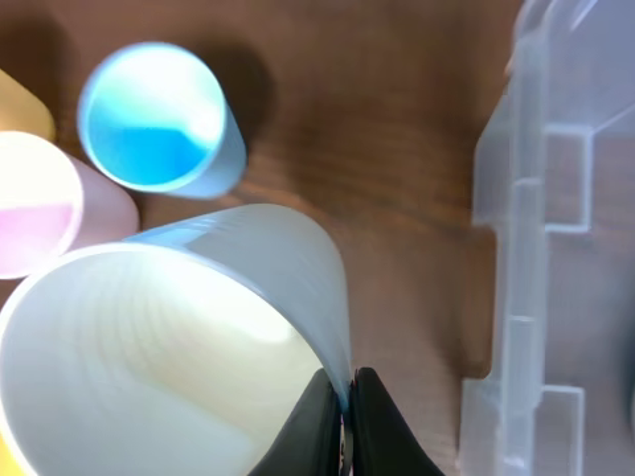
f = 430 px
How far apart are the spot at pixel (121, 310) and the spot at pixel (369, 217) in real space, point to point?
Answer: I'd say 190 millimeters.
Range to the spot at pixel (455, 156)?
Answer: The spot at pixel (455, 156) sits about 295 millimeters away.
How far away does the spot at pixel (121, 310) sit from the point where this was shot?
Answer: 138 millimeters.
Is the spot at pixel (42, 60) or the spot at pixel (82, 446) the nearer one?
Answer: The spot at pixel (82, 446) is nearer.
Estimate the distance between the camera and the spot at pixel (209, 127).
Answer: That's 309 millimeters.
